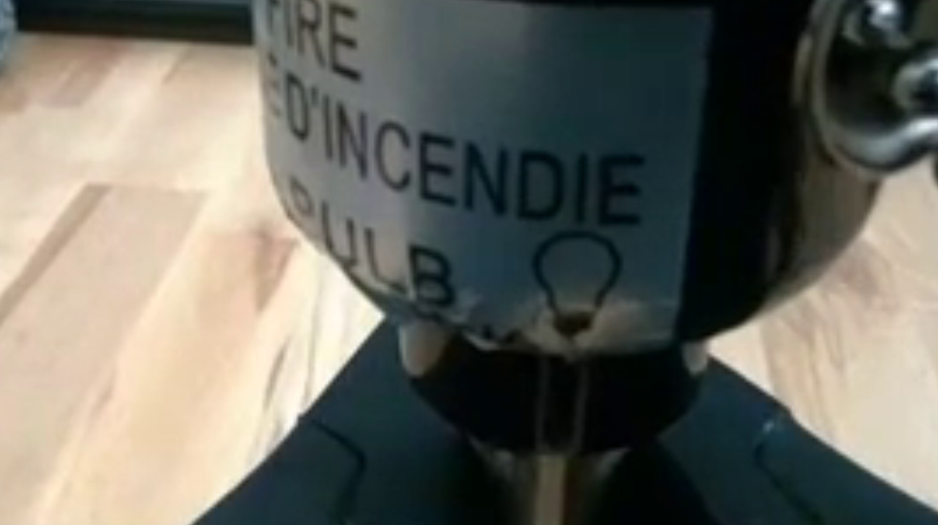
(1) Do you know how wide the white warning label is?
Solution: About 0.026m.
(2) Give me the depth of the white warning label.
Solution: About 0.061m.
